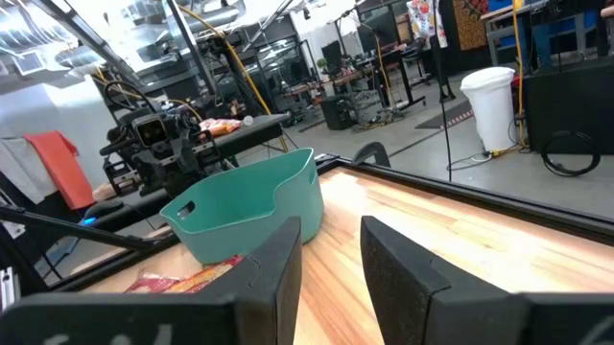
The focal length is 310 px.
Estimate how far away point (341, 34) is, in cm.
468.8
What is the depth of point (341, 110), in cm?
474.3
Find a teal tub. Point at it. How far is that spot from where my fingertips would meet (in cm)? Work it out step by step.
Where the fingertips would meet: at (335, 226), depth ≈ 10.9 cm
Teal tub: at (224, 215), depth ≈ 66.3 cm
Ahead = object depth - fingertip depth = 66.3 - 10.9 = 55.4 cm
Right of the fingertips ≈ -18.0 cm
Down from the fingertips ≈ 7.0 cm
Straight-line distance = √(ahead² + right² + down²) = √(55.4² + (-18.0)² + 7.0²) = 58.7 cm
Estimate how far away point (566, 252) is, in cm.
31.9
